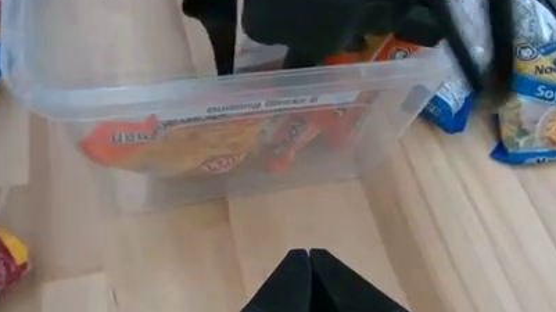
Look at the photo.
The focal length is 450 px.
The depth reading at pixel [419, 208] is 366 mm.
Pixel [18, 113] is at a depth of 359 mm.
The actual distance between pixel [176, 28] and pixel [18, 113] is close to 161 mm.
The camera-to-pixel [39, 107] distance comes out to 198 mm.
